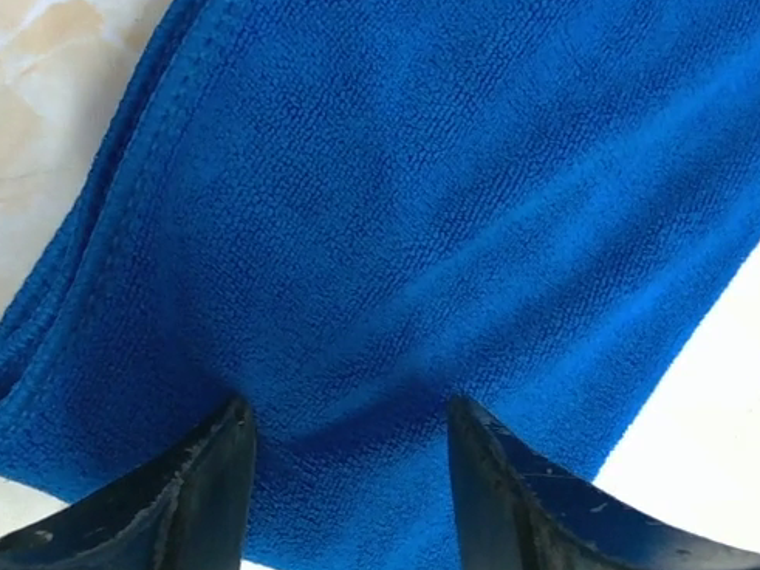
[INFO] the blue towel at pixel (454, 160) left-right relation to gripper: Right.
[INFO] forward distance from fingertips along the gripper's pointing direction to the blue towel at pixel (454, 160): 37 mm.
